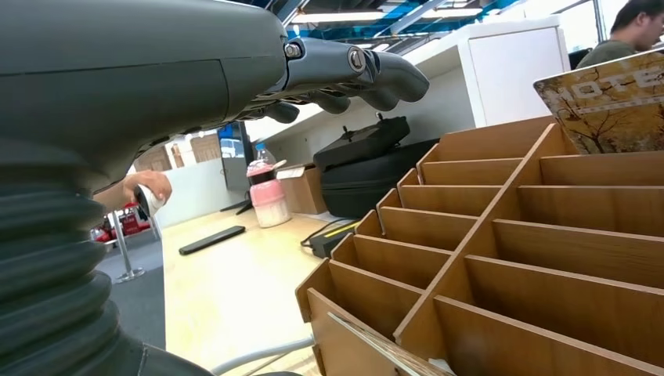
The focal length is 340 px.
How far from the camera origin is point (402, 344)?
0.448 ft

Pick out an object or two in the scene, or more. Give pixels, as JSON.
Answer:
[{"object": "rack", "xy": [510, 251]}, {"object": "card printed HOTEL", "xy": [611, 103]}]
